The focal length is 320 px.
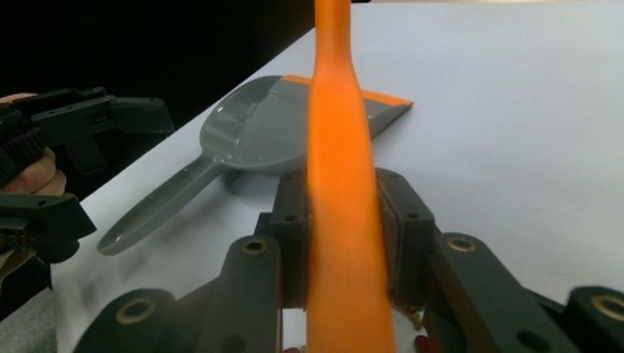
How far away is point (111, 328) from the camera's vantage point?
0.170 feet

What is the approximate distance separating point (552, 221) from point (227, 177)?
0.24 m

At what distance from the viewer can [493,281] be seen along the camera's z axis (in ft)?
0.19

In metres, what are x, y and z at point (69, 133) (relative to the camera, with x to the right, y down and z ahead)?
(-0.156, -0.028, 0.205)

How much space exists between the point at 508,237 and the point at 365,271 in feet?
0.42

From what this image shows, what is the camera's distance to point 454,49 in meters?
0.30

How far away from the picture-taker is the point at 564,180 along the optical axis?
0.18 m

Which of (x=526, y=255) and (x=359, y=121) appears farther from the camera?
(x=526, y=255)

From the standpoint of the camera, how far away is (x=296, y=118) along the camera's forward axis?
315mm

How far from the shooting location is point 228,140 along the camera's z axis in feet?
0.99

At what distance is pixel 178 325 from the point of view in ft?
0.19

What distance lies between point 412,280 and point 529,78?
23.7 centimetres

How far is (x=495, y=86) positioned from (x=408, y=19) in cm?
17.5

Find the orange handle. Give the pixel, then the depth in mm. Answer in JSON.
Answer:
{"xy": [339, 191], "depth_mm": 88}

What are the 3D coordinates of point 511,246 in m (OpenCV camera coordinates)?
(0.103, 0.036, 0.164)

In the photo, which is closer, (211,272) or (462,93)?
(211,272)

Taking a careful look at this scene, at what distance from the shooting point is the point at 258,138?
31.3 cm

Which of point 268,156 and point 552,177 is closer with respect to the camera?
point 552,177
